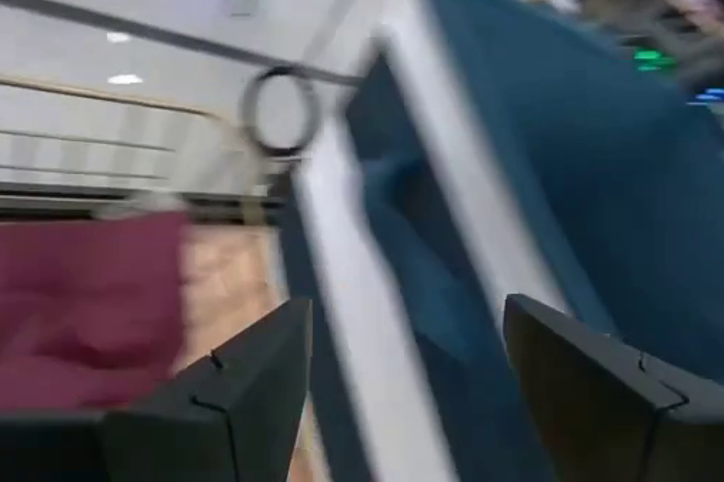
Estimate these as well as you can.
Would a 2.4 in advance of the TCP along its approach vector fall short of the maroon cloth at pixel [42, 330]? Answer yes or no.
Yes.
Compute the lateral displacement of the maroon cloth at pixel [42, 330] from the center of the fingertips. (Unit: inches)
It's 7.8 in left.
My camera shows the maroon cloth at pixel [42, 330]; should I move up or down in this frame to point straight at it?
Needs to go down.
